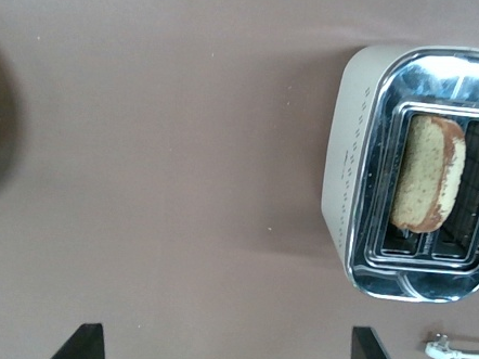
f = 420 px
Tip to tip, the bread at (429,172) measures about 10.2 centimeters.
The 3D distance between the bread at (429,172) and the chrome-topped toaster at (344,170) comes to 10.7 centimeters.
Between the chrome-topped toaster at (344,170) and the bread at (429,172), the one that comes first in depth is the bread.
